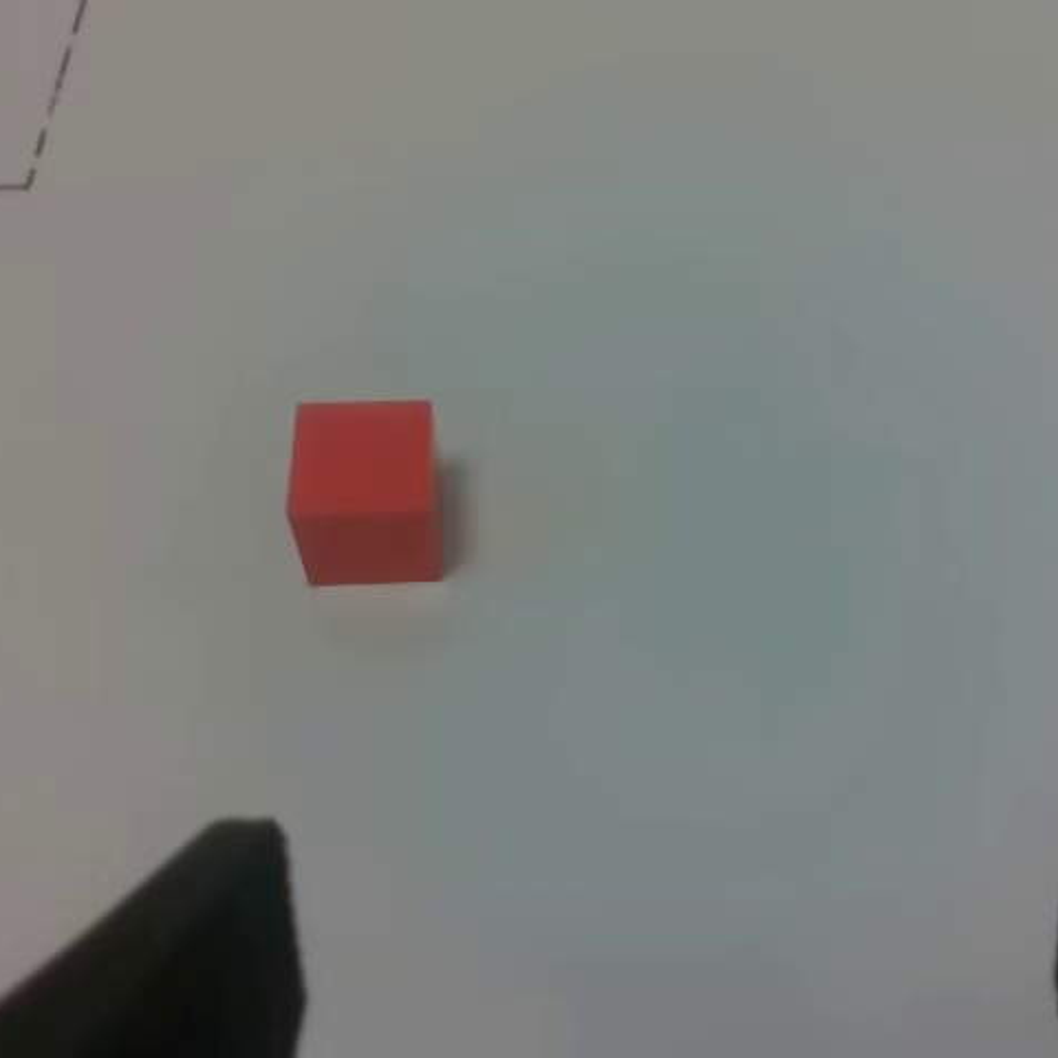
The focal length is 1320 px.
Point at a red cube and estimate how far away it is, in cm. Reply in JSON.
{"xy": [362, 492], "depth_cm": 38.1}
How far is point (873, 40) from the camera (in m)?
0.572
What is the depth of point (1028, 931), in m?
0.343
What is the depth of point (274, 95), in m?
0.549
